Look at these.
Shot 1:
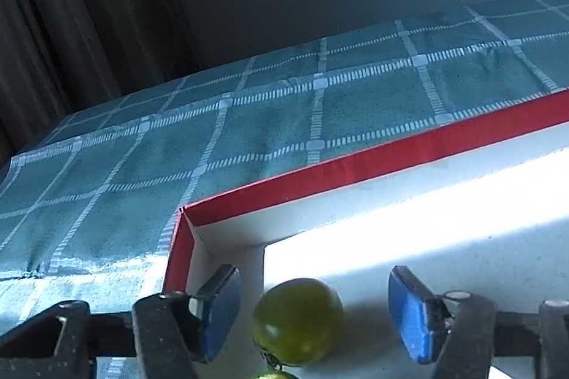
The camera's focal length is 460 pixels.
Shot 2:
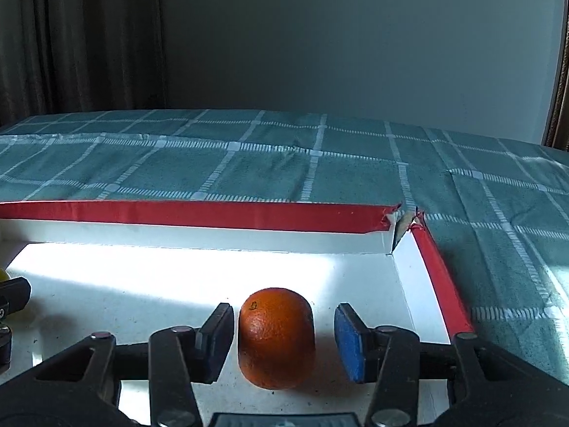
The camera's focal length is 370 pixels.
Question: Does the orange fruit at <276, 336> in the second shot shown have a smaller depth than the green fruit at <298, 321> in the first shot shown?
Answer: yep

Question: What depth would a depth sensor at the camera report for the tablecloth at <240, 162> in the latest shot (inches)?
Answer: 14.4 inches

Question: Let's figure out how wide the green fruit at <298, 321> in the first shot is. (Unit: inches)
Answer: 1.4 inches

